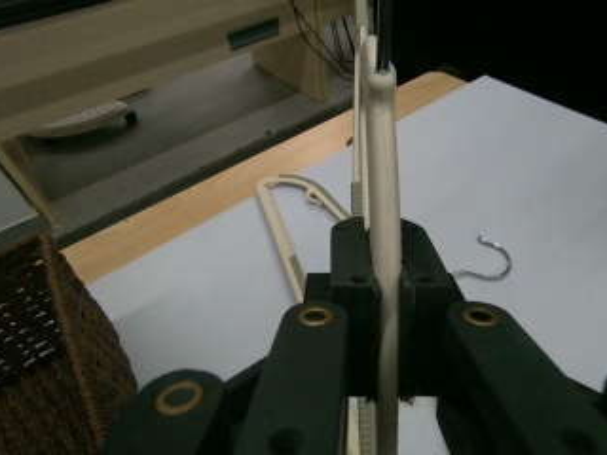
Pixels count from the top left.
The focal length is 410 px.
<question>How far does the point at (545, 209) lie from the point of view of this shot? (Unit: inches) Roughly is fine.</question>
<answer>17 inches.</answer>
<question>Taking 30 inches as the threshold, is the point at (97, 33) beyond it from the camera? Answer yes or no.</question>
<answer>Yes.</answer>
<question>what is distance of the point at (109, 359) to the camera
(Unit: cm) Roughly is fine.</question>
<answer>29 centimetres.</answer>
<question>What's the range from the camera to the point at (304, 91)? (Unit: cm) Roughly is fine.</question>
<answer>188 centimetres.</answer>
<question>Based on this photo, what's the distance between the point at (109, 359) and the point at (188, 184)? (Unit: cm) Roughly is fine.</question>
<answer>127 centimetres.</answer>
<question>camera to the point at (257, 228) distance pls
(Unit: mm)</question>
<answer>453 millimetres.</answer>
